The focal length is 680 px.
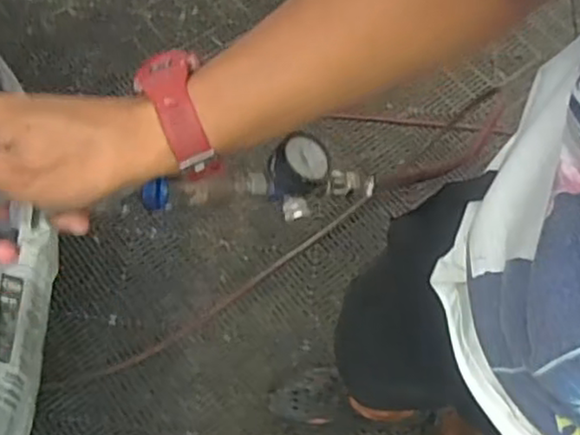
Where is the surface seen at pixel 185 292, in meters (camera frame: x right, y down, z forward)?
(-0.217, 0.154, 1.404)

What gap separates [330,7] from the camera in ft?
1.21

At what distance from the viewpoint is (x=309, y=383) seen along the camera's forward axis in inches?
53.50

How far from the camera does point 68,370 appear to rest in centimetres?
133.5

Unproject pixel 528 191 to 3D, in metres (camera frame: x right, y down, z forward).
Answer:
(0.144, -0.016, 0.416)

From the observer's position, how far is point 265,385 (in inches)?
54.55

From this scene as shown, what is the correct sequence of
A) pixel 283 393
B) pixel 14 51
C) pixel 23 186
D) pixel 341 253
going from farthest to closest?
1. pixel 14 51
2. pixel 341 253
3. pixel 283 393
4. pixel 23 186

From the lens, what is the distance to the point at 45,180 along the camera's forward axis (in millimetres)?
365

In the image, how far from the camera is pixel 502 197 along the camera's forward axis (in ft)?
1.43

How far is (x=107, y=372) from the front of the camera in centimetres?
134.8

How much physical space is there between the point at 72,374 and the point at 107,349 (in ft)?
0.26

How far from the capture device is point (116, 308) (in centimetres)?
137.9

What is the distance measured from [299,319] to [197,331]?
21.1 centimetres

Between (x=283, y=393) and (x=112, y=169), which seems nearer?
(x=112, y=169)

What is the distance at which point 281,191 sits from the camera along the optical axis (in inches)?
19.46

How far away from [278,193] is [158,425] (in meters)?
0.97

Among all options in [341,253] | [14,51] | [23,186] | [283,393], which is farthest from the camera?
[14,51]

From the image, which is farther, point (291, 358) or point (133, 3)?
point (133, 3)

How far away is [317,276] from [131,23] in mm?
868

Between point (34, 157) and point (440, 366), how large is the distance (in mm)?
576

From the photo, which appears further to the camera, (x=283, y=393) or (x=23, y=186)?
(x=283, y=393)

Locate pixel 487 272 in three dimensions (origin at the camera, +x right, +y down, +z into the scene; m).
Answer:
(0.130, 0.036, 0.455)

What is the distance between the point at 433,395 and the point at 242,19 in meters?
1.34
